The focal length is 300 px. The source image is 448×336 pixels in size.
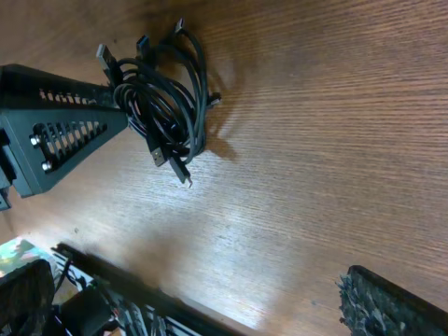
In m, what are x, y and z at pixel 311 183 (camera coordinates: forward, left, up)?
(0.212, -0.059, -0.010)

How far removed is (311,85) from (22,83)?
7.60 inches

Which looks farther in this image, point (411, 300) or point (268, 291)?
point (268, 291)

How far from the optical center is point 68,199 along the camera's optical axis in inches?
18.99

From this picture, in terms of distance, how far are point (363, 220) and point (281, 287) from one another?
0.340 ft

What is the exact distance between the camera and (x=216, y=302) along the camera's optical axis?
0.333 m

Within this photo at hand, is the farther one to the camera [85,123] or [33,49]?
[33,49]

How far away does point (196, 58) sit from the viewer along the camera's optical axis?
22.6 cm

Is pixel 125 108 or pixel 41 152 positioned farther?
pixel 125 108

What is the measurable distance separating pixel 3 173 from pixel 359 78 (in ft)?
0.695

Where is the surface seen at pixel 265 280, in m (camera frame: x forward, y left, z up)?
(0.274, -0.037, -0.100)

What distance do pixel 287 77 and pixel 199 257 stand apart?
0.210 meters

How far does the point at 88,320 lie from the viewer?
41.4cm

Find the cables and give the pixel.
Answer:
(170, 103)

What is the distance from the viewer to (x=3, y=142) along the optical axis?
0.171 m

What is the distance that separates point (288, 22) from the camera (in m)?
0.180

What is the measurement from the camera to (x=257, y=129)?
221mm

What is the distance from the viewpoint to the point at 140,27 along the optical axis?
0.819 feet
